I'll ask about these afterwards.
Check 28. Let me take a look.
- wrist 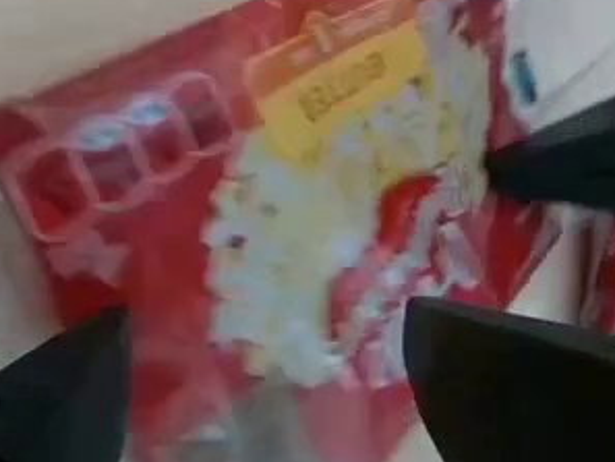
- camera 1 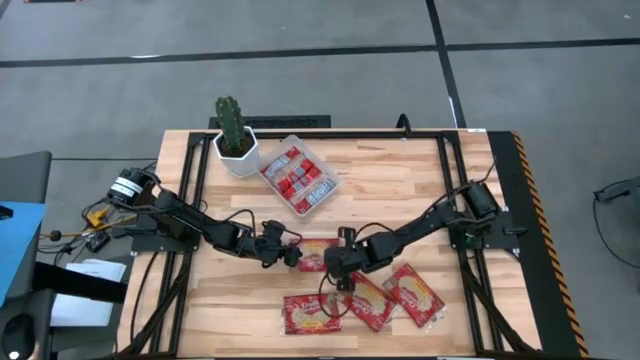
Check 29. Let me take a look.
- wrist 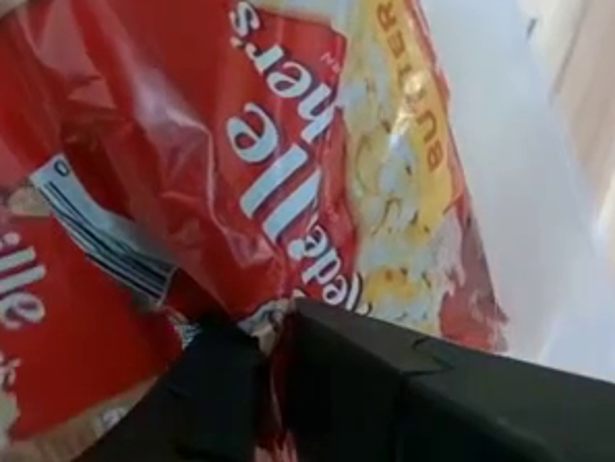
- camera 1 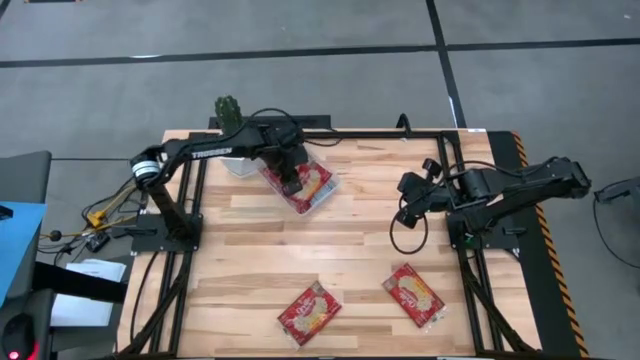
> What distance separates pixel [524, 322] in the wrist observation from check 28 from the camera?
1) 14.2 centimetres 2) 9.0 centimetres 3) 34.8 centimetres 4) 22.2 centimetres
2
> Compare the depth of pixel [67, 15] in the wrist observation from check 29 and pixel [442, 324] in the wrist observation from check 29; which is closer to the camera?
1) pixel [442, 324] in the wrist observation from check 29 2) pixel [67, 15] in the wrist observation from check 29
2
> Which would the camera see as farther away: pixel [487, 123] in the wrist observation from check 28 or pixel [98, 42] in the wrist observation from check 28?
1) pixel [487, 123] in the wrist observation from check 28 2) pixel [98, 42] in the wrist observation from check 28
1
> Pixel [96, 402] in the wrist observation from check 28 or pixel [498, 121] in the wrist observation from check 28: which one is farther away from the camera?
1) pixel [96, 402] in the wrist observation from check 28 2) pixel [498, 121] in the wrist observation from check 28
2
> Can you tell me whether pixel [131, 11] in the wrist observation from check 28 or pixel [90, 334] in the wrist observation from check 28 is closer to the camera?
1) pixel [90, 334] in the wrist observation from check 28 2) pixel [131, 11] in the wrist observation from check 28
1
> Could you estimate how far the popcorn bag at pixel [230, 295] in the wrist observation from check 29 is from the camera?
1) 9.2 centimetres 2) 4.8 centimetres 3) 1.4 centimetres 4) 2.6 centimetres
1
